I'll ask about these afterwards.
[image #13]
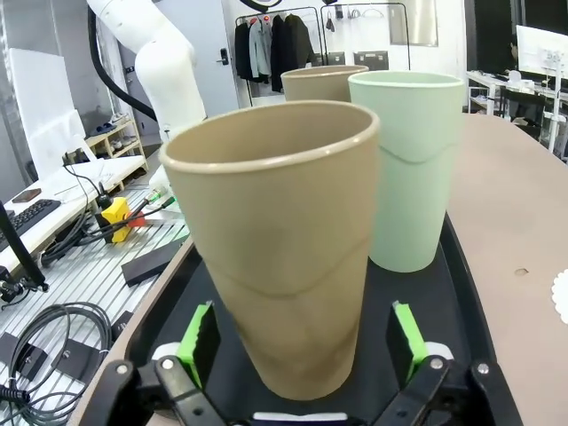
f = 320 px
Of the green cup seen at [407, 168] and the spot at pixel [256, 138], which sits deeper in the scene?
The green cup seen at [407, 168]
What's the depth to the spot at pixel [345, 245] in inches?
4.4 inches
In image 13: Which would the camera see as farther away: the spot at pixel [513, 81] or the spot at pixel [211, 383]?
The spot at pixel [513, 81]
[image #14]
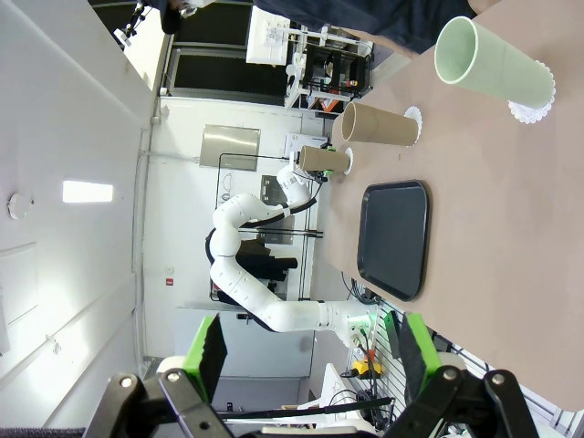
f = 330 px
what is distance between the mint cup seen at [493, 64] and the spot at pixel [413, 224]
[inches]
17.2 inches
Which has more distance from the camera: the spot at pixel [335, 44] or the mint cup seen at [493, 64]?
The spot at pixel [335, 44]
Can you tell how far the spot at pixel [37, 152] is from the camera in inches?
70.6 inches
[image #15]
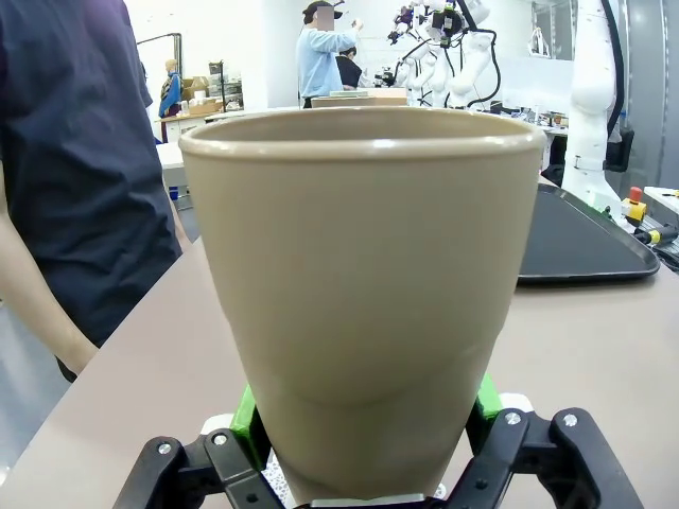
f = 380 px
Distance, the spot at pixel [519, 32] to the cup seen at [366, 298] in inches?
254.3 inches
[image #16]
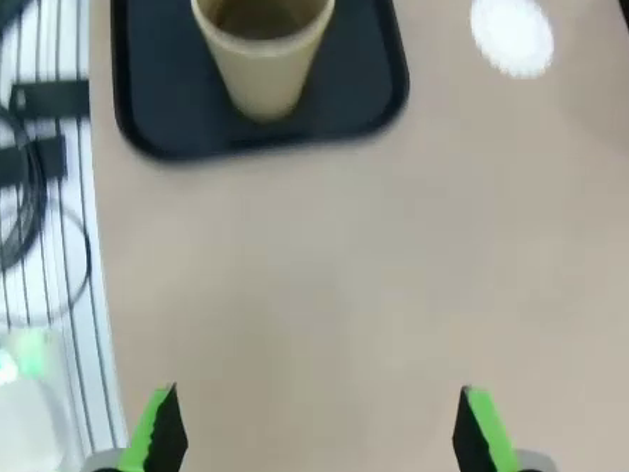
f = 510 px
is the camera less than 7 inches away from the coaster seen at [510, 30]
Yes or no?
No
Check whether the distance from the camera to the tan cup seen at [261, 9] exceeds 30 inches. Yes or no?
No
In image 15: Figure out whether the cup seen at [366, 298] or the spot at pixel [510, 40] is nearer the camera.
The cup seen at [366, 298]
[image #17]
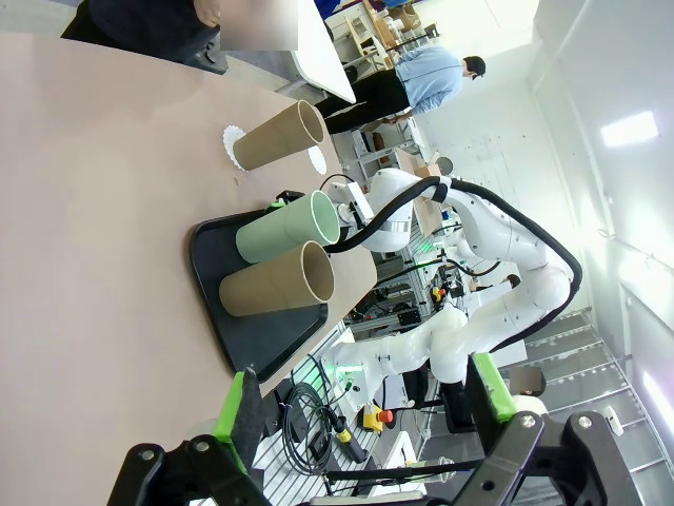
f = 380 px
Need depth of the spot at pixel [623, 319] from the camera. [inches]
150.7 inches
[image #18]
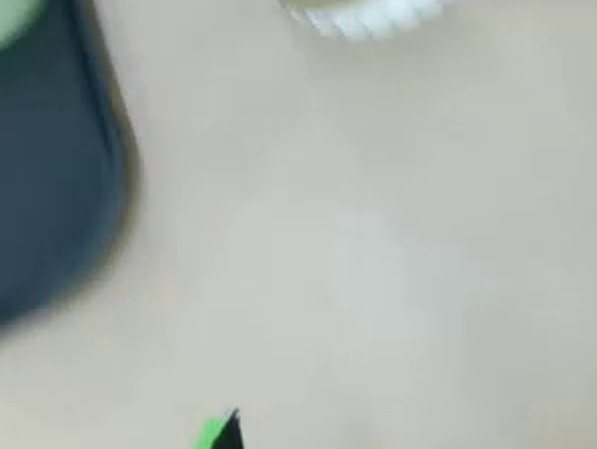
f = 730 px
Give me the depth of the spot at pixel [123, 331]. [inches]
11.7 inches
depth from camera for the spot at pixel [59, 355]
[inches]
11.9 inches
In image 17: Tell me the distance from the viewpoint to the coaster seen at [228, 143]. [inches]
26.5 inches
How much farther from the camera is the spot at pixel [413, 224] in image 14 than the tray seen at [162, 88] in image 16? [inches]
9.6 inches
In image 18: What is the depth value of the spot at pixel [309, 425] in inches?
10.6 inches
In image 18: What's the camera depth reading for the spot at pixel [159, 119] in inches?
12.5 inches
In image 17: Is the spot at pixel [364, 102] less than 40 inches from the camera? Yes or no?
No
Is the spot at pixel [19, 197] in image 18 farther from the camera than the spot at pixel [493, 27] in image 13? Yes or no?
No
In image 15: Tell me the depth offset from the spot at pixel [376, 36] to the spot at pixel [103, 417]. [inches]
-184.4 inches
